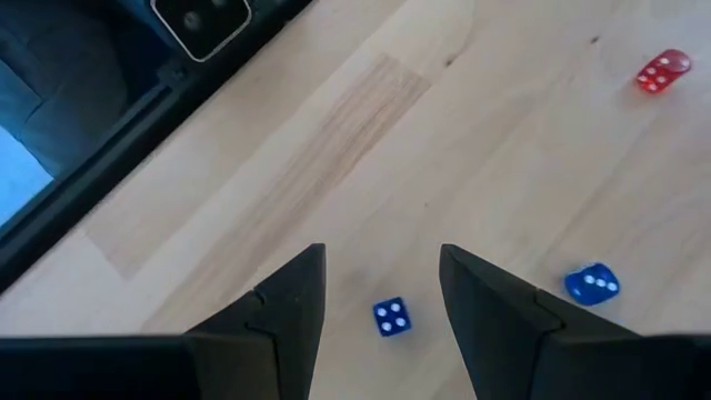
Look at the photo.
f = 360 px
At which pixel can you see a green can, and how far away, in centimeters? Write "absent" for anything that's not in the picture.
absent
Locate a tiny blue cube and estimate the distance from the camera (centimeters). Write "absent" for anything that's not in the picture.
<389, 317>, 14.8 cm
